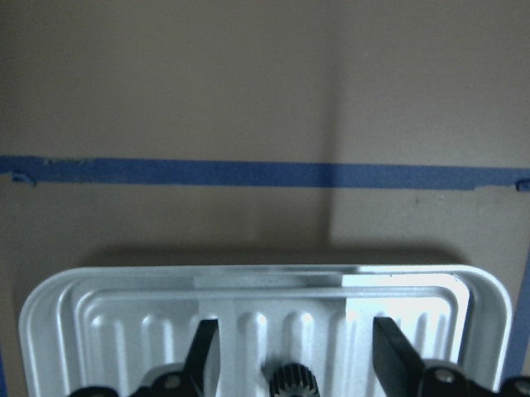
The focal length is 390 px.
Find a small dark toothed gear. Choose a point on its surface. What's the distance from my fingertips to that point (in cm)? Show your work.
Where the fingertips would meet: pixel (295, 337), depth: about 16.0 cm
Small dark toothed gear: pixel (293, 380), depth: about 16.6 cm
Forward = object depth - fingertip depth = 16.6 - 16.0 = 0.6 cm
Right of the fingertips: about 0.0 cm
Down from the fingertips: about 2.1 cm
Distance = sqrt(forward^2 + right^2 + down^2) = sqrt(0.6^2 + 0.0^2 + 2.1^2) = 2.2 cm
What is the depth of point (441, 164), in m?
0.15
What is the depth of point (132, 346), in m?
0.16
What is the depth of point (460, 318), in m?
0.17
